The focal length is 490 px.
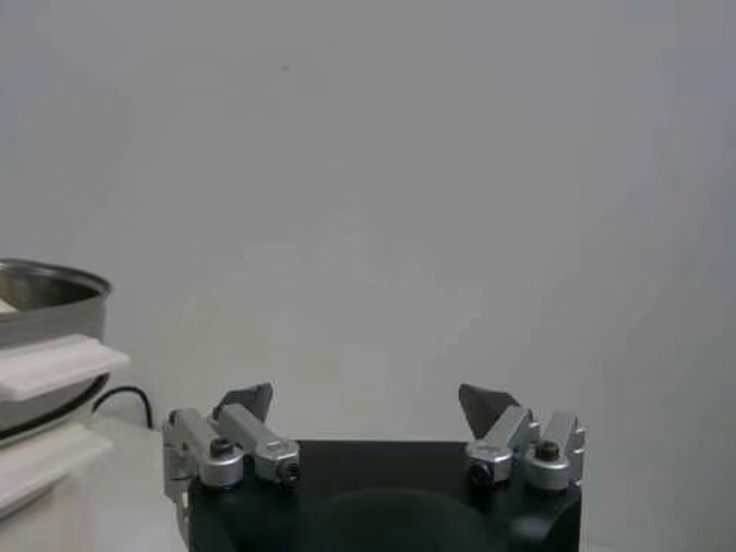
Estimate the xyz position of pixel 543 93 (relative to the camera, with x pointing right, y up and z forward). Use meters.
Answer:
(0.173, 0.180, 0.493)

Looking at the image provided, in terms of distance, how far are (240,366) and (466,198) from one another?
0.334 meters

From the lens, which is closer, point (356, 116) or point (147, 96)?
point (356, 116)

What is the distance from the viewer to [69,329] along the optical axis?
0.990 feet

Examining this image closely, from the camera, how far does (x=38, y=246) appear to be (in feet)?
2.178

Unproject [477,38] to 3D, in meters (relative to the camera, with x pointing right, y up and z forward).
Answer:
(0.112, 0.246, 0.513)

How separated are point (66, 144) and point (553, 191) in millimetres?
618

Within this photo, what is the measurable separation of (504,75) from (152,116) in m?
0.427

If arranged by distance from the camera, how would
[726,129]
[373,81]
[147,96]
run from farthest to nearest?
[147,96] → [373,81] → [726,129]

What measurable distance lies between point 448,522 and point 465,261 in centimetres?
40.8

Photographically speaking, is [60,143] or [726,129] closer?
[726,129]

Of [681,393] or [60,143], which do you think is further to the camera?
[60,143]

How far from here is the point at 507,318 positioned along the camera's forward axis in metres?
0.513

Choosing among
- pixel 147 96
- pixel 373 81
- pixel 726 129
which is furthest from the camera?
pixel 147 96

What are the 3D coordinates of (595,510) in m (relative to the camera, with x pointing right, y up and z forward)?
(0.231, -0.238, 0.506)

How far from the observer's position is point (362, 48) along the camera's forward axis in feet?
1.784

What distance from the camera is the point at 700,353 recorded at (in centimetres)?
47.2

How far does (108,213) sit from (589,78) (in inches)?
23.20

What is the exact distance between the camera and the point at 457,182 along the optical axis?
51.7 cm

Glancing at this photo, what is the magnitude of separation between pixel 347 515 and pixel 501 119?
0.458 metres

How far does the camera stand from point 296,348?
0.579 meters

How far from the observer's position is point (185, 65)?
0.596m

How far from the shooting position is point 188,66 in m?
0.596
